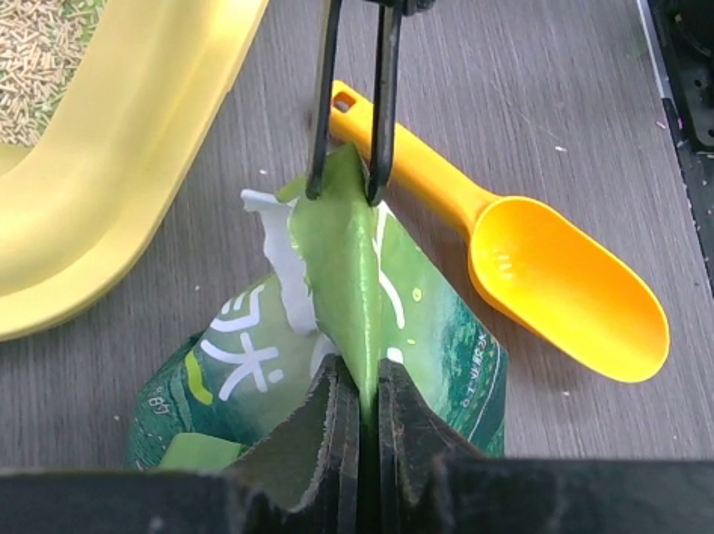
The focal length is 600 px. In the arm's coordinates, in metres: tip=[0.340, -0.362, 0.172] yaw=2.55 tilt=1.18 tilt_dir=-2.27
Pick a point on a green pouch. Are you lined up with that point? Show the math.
Green pouch: pixel (353, 290)
Spot straight below the gripper: (290, 425)
Offset right in the image ≈ -0.010 m (measured parallel to the ground, though from here the point appears right of the landing spot)
Offset up in the image ≈ 0.011 m
Image right, in the arm's axes = (cos(yaw), sin(yaw)) = (cos(2.55), sin(2.55)) = (-0.830, 0.558)
Image up, in the arm's axes = (-sin(yaw), cos(yaw)) = (-0.558, -0.830)
Move = offset right · image right + offset up · image up = -0.010 · (-0.830, 0.558) + 0.011 · (-0.558, -0.830) = (0.002, -0.015) m
Goal = tip + move = (0.340, -0.362) + (0.002, -0.015) = (0.342, -0.377) m
Length of the move = √(0.002² + (-0.015)²) = 0.015 m
Lined up (within 0.02 m)? 0.015 < 0.02, so yes
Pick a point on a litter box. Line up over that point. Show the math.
Litter box: pixel (14, 236)
Spot straight below the gripper: (290, 425)
Offset right in the image ≈ -0.099 m
Offset up in the image ≈ 0.045 m
Image right, in the arm's axes = (cos(yaw), sin(yaw)) = (cos(2.55), sin(2.55)) = (-0.830, 0.558)
Image up, in the arm's axes = (-sin(yaw), cos(yaw)) = (-0.558, -0.830)
Move = offset right · image right + offset up · image up = -0.099 · (-0.830, 0.558) + 0.045 · (-0.558, -0.830) = (0.057, -0.093) m
Goal = tip + move = (0.340, -0.362) + (0.057, -0.093) = (0.397, -0.455) m
Length of the move = √(0.057² + (-0.093)²) = 0.109 m
Lined up to begin with (within 0.02 m)? 0.109 ≥ 0.02, so no
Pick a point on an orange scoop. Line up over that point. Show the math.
Orange scoop: pixel (538, 267)
Spot straight below the gripper: (290, 425)
Offset right in the image ≈ 0.130 m
Offset up in the image ≈ 0.086 m
Image right, in the arm's axes = (cos(yaw), sin(yaw)) = (cos(2.55), sin(2.55)) = (-0.830, 0.558)
Image up, in the arm's axes = (-sin(yaw), cos(yaw)) = (-0.558, -0.830)
Move = offset right · image right + offset up · image up = 0.130 · (-0.830, 0.558) + 0.086 · (-0.558, -0.830) = (-0.156, 0.001) m
Goal = tip + move = (0.340, -0.362) + (-0.156, 0.001) = (0.184, -0.361) m
Length of the move = √((-0.156)² + 0.001²) = 0.156 m
Lined up to begin with (within 0.02 m)? 0.156 ≥ 0.02, so no
